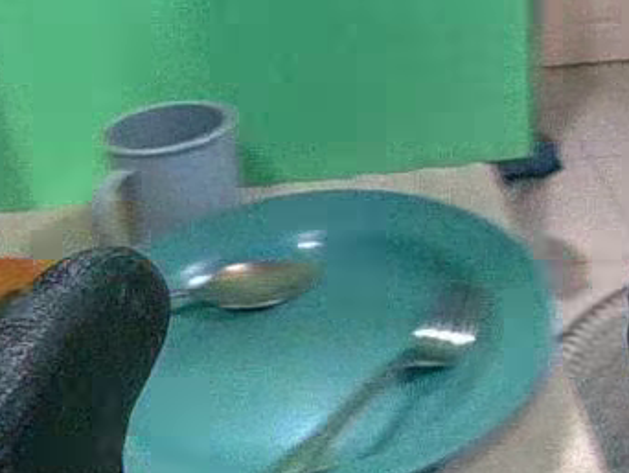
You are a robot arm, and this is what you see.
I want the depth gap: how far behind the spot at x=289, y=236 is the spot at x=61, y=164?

11.8 centimeters

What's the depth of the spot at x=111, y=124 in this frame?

46.6 centimeters

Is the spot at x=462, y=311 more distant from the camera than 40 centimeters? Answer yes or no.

no

